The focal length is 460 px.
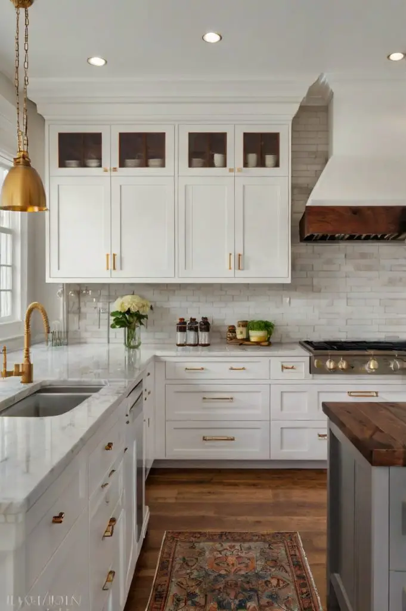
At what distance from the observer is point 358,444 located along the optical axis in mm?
1385

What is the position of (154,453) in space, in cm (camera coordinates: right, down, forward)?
(-36, 109, 340)

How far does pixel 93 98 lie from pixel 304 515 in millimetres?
3274

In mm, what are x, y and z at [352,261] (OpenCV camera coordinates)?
(1278, -376, 3949)

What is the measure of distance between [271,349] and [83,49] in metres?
2.44

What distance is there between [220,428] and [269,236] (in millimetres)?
1502

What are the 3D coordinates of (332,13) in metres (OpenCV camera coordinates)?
(0.73, -1.65, 2.60)

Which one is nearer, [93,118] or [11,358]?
[11,358]

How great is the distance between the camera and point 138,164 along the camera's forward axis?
3.59m

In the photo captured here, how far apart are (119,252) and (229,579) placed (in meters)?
2.37

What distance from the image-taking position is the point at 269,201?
357cm

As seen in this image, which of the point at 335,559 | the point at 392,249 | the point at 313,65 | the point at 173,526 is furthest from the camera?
the point at 392,249

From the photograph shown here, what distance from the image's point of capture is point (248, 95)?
3.47 meters

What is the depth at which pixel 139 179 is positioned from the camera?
358cm

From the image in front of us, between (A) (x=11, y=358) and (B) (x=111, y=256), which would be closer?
(A) (x=11, y=358)

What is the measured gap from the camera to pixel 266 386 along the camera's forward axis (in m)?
3.40

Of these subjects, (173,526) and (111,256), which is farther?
(111,256)

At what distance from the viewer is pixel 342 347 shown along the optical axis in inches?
140

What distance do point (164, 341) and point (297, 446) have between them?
1398 mm

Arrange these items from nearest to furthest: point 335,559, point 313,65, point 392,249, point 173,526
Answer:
point 335,559 → point 173,526 → point 313,65 → point 392,249

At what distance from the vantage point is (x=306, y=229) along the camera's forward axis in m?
3.50

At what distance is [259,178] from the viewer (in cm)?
356

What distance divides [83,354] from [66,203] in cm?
124
